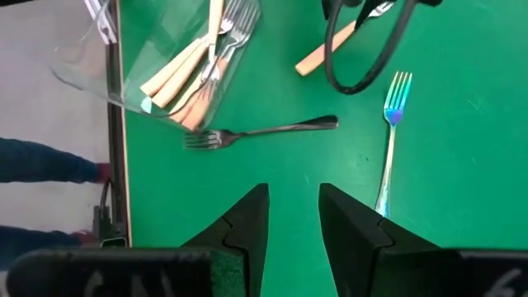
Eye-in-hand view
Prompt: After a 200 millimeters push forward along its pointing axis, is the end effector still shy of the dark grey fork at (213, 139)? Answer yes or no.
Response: yes

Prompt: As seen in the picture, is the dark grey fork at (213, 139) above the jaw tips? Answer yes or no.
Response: yes

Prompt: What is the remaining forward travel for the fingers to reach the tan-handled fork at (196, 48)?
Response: approximately 325 millimeters

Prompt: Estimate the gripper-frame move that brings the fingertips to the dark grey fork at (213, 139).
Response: left by 84 millimeters, then down by 62 millimeters, then forward by 258 millimeters

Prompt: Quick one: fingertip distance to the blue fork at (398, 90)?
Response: approximately 327 millimeters

